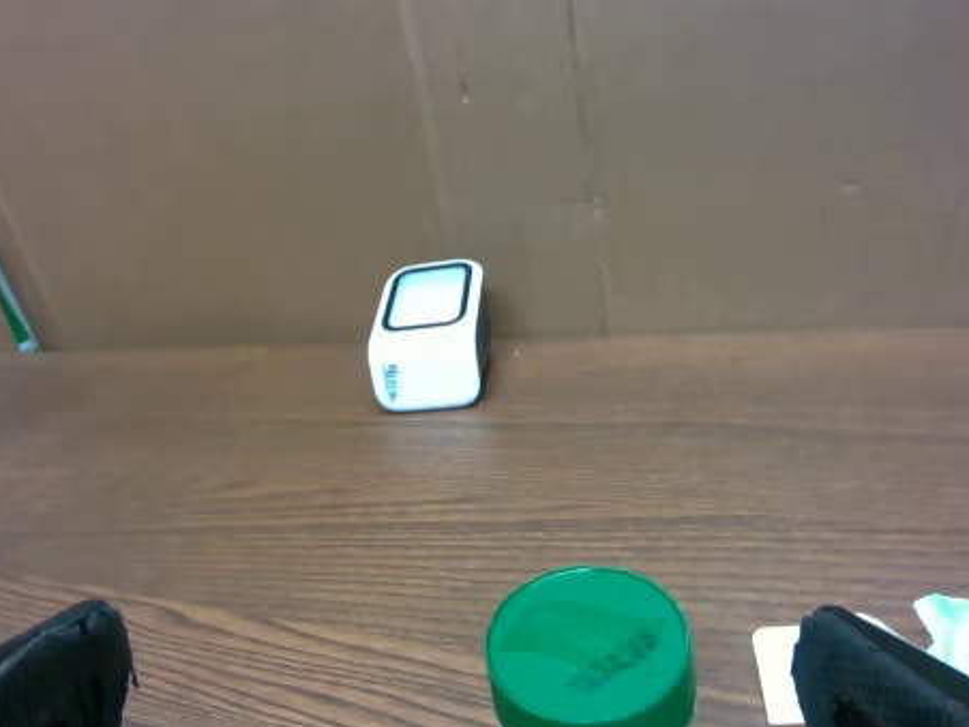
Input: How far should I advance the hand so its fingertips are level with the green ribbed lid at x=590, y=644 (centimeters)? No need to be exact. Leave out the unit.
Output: 9
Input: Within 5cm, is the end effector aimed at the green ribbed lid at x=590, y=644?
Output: No.
